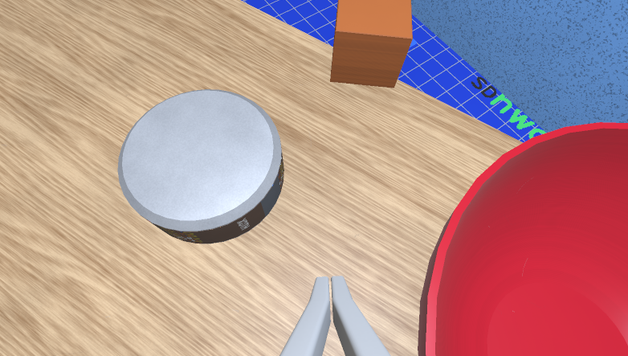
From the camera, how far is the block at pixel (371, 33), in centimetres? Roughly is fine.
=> 20 centimetres
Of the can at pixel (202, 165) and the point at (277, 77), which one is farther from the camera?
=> The point at (277, 77)
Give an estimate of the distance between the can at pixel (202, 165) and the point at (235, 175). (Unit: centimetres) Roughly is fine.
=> 2 centimetres
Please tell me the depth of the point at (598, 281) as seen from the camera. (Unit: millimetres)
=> 183 millimetres
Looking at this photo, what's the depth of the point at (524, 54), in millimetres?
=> 531 millimetres
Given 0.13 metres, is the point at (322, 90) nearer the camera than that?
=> Nope
